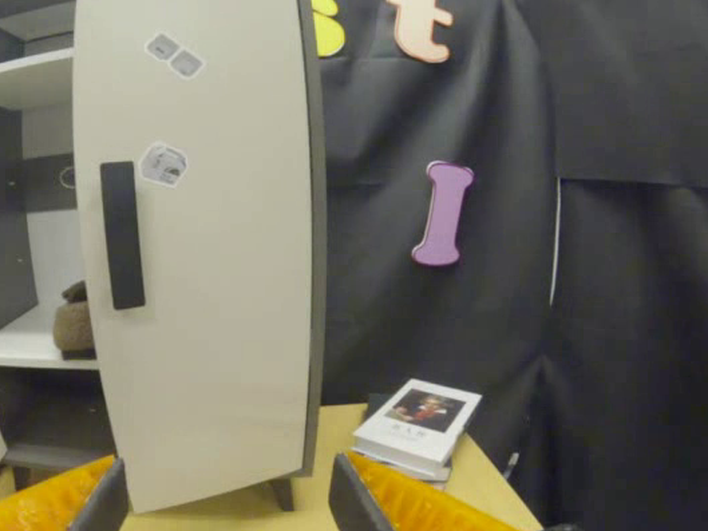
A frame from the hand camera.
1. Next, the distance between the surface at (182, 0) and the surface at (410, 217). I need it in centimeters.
82.0 cm or so.
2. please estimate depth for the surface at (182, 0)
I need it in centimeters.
Around 36.8 cm.
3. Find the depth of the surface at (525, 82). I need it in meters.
Its depth is about 1.094 m.
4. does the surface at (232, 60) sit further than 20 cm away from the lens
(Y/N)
Y
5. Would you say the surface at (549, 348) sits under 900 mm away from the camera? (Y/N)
N
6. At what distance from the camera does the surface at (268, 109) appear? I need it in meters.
Estimated at 0.441 m.
